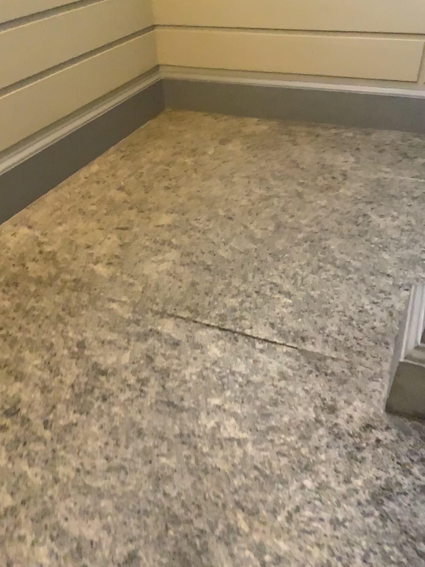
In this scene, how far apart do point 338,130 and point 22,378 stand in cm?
291

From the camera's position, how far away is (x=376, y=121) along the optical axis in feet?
11.5

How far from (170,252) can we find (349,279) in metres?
0.90

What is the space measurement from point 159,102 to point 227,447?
3304mm

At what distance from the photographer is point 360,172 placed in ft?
9.95

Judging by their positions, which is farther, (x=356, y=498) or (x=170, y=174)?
(x=170, y=174)

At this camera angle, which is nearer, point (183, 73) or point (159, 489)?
point (159, 489)

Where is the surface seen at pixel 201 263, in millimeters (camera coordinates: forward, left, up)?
(2332, 50, 69)

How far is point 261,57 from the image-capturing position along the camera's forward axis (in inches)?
143

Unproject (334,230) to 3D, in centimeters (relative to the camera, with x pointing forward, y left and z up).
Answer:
(251, -66, 25)

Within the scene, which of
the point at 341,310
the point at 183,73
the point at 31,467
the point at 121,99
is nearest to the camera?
the point at 31,467

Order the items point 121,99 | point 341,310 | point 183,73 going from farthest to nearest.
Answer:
point 183,73 → point 121,99 → point 341,310

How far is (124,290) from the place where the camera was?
220 cm

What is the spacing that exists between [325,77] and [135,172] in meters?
1.61

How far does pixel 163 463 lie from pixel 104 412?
0.31m

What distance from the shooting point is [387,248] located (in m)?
2.37

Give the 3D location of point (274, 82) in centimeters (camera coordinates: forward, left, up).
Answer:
(367, -49, 152)

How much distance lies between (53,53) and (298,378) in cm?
245

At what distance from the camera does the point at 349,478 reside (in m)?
1.42

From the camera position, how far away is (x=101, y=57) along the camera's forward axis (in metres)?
3.32

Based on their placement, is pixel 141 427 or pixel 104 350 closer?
pixel 141 427

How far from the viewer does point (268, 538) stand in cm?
130

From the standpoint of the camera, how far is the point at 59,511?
4.57ft
